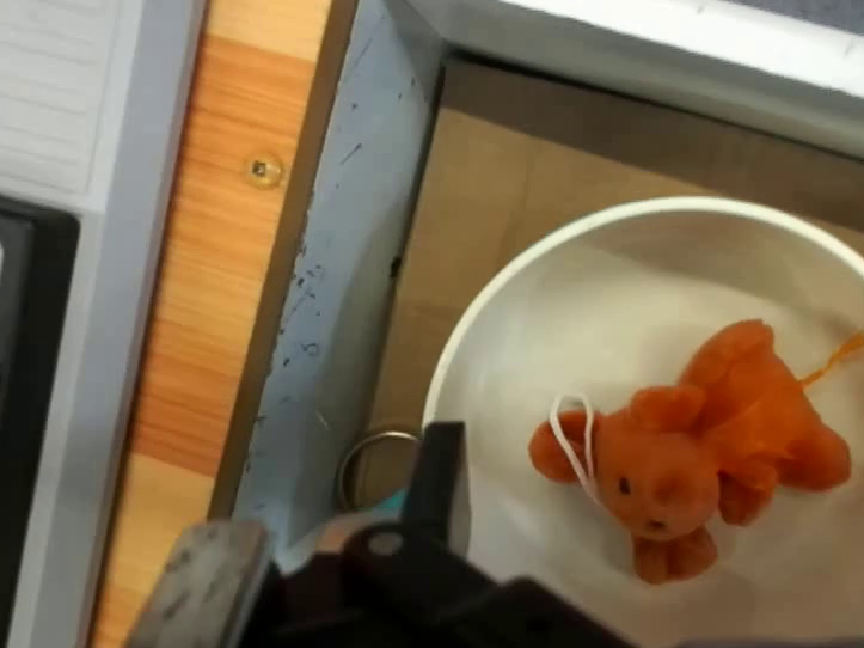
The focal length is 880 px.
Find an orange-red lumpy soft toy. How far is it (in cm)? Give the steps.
Location: (715, 439)
Endpoints: (690, 361), (773, 491)
Size in the image = sqrt((773 - 690)^2 + (491 - 361)^2) = 154 px
Real size ≈ 4.1 cm
Depth = focal length * real size / size in the image = 880 * 4.1 / 154 = 23.4 cm
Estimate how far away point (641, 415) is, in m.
0.232
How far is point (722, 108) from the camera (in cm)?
23.7
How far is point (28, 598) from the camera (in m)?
0.186
